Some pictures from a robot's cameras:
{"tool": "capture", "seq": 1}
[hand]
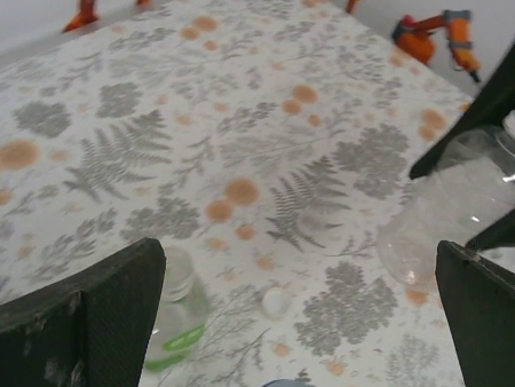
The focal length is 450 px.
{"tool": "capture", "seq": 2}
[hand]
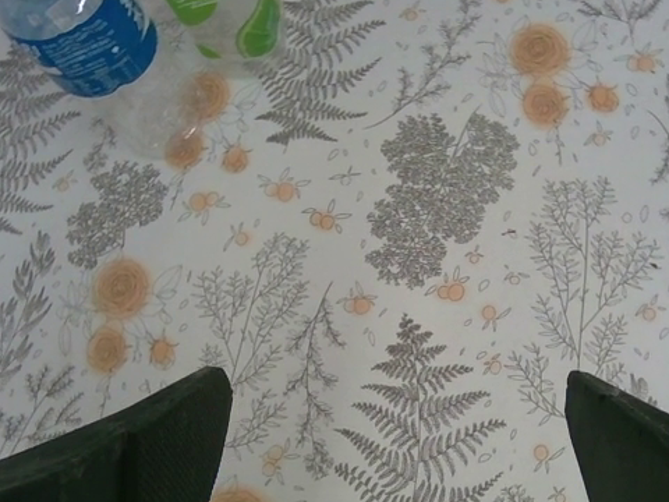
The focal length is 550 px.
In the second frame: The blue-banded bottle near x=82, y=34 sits 0.255 m from the gripper's fingertips.
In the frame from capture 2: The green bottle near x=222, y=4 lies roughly 0.299 m from the fingertips.
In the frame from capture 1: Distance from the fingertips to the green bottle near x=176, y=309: 0.196 m.
